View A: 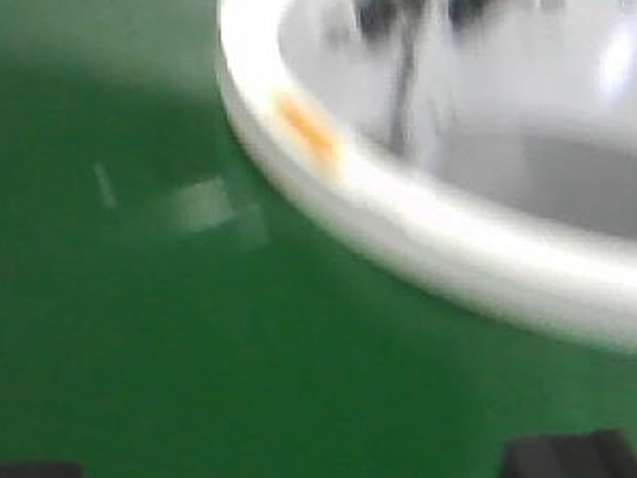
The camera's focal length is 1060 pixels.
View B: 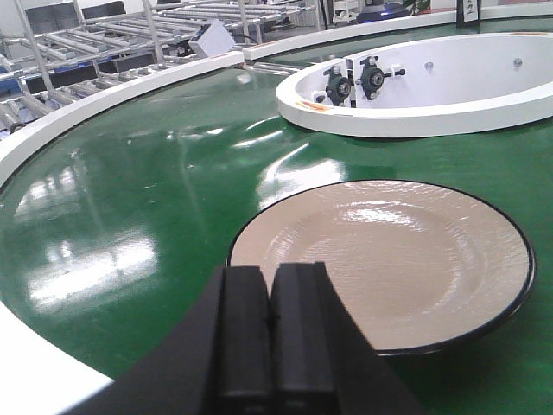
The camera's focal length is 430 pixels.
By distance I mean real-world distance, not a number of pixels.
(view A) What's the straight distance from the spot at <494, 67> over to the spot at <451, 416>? About 623 mm.
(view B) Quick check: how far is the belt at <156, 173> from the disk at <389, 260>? About 428 mm.
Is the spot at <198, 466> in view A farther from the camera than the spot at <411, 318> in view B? Yep.
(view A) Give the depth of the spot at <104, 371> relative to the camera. About 528 mm.
